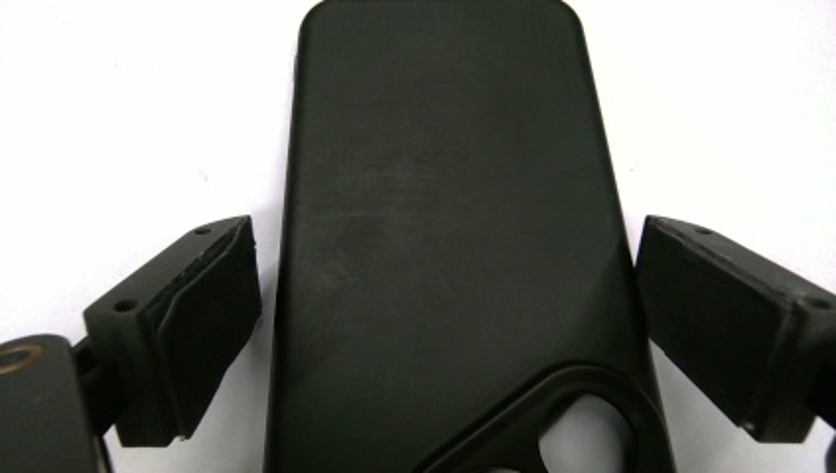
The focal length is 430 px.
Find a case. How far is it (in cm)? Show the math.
Location: (448, 257)
Opposite edges: (284, 236), (626, 236)
Span in pixels = 626 - 284 = 342 px
Physical span ~ 7.2 cm
Depth = focal length * physical span / span in pixels = 430 * 7.2 / 342 = 9.1 cm
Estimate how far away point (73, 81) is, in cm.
12.1
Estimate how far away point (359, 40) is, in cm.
10.5
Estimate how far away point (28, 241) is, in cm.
10.5
